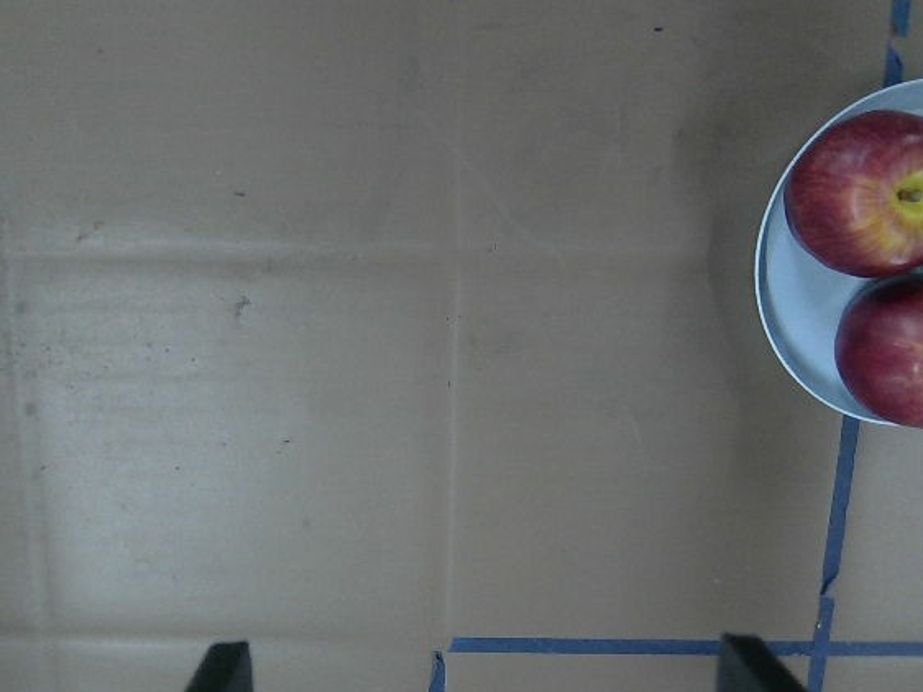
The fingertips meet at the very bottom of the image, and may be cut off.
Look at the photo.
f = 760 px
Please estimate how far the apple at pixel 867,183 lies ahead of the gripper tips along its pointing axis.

Roughly 19.9 cm

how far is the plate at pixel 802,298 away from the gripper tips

Roughly 33.9 cm

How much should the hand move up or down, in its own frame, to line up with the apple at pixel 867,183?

Up 13.1 cm

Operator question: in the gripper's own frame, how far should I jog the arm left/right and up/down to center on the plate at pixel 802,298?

Right 19.5 cm and up 8.0 cm

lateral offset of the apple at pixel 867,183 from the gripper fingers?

Right 19.1 cm

